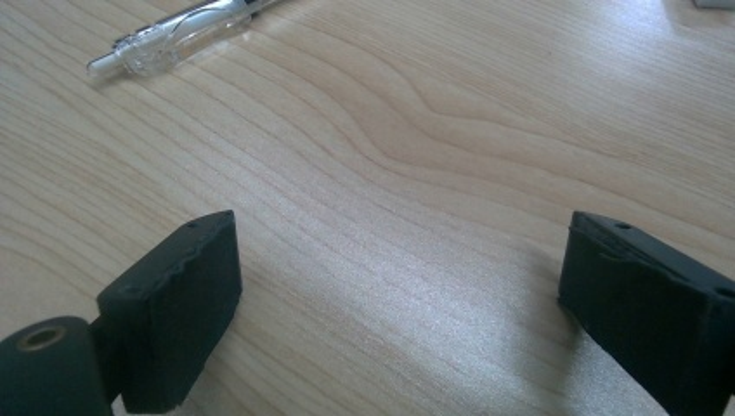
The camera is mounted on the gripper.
Which is nearer to the camera, would you say: the surface at column 153, row 222 or the surface at column 444, row 61?
surface at column 153, row 222
Which is nearer to the camera, would you say: the surface at column 579, row 397 or the surface at column 415, row 84?
surface at column 579, row 397
Which is nearer to the camera, would you say: the surface at column 193, row 328 or the surface at column 697, row 162?
surface at column 193, row 328
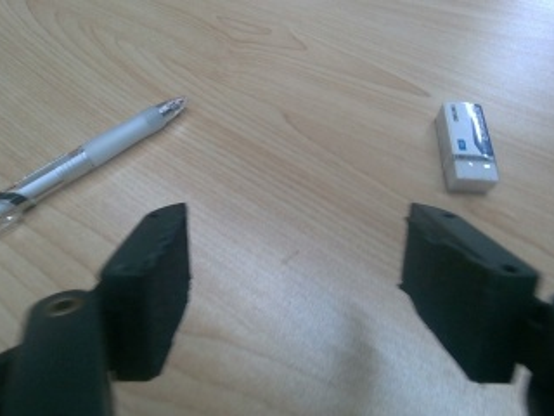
Which is nearer to the camera, would you say: the surface at column 106, row 212 or the surface at column 319, row 333?
surface at column 319, row 333
Which is nearer to the camera, would you say: the surface at column 360, row 170 or the surface at column 289, row 357?
surface at column 289, row 357
Which is nearer to the camera, would you say: the surface at column 85, row 205 or the surface at column 478, row 84?
surface at column 85, row 205
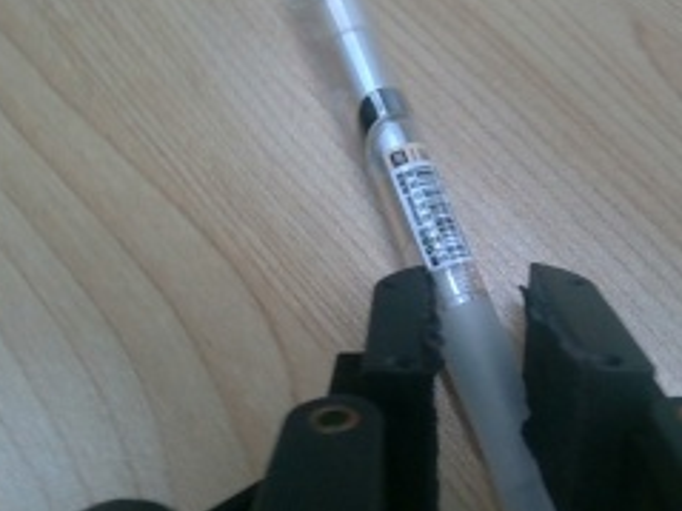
Which is nearer to the camera, would you say: the surface at column 643, row 455 or the surface at column 389, row 107?
surface at column 643, row 455
Which is nearer to the camera, would you say: the surface at column 466, row 241 or the surface at column 312, row 95?
surface at column 466, row 241
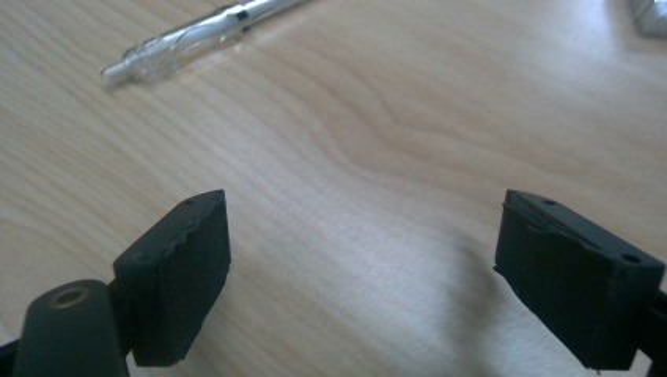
Which is nearer to the camera, would you say: the surface at column 339, row 46 or the surface at column 464, row 204?
surface at column 464, row 204
Which is nearer to the camera, would you say: the surface at column 422, row 68 or the surface at column 298, row 225?
surface at column 298, row 225
